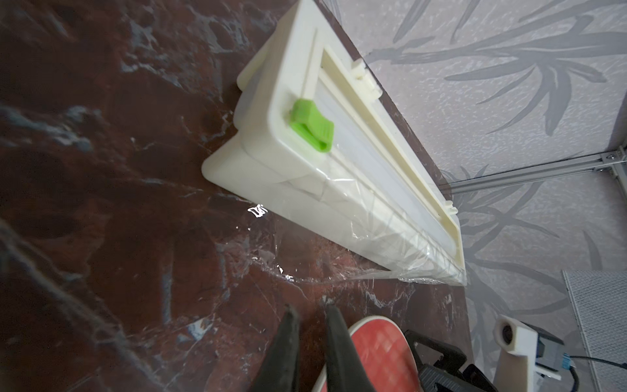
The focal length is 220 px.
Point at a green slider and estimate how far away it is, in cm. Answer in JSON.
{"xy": [310, 124], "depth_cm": 8.7}
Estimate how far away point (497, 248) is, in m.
0.685
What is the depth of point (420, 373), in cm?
22.9
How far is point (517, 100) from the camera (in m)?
0.461
